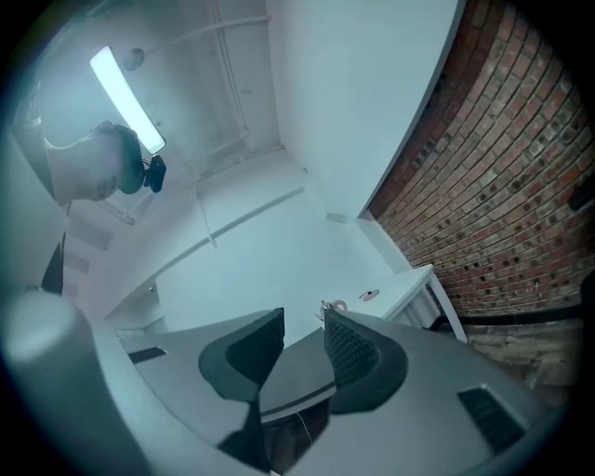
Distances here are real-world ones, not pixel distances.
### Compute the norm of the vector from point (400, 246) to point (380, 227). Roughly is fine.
0.3 m

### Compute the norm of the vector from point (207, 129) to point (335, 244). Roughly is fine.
2.2 m

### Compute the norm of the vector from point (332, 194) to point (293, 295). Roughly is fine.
1.1 m

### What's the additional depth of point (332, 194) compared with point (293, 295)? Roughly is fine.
0.2 m

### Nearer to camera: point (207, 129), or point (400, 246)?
Point (400, 246)

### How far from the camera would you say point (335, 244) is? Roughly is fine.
1.4 m

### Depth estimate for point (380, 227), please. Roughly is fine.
1.3 m

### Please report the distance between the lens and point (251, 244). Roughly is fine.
1.4 m

